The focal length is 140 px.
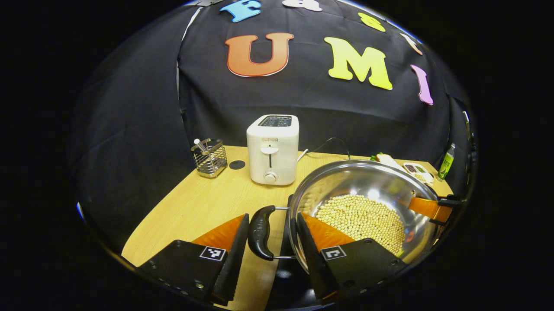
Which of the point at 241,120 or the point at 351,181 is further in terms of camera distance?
the point at 241,120

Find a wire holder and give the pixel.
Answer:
(210, 157)

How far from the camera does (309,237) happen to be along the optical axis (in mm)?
93

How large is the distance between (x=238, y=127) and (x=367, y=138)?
0.593 metres

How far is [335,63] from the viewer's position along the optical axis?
1.373ft

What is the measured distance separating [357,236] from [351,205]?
72mm

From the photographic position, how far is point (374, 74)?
1.305ft

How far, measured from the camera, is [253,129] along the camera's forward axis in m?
0.279

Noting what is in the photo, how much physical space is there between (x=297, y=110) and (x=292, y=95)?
7.5 centimetres

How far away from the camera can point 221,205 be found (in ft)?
0.863

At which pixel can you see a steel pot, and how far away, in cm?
[372,181], 23.3 cm

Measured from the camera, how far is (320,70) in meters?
0.442

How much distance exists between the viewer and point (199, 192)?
29.2 cm

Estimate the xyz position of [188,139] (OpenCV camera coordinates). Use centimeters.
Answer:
(-45.5, -10.9, 61.5)

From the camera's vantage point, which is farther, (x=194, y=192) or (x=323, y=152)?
(x=323, y=152)

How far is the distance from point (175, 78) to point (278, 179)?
0.724 meters

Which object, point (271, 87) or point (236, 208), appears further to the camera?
point (271, 87)

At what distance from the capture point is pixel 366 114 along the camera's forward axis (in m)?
0.494

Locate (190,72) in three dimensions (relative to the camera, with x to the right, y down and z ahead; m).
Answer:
(-0.416, -0.468, 0.447)

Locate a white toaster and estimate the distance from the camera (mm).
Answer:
(272, 149), 277 mm
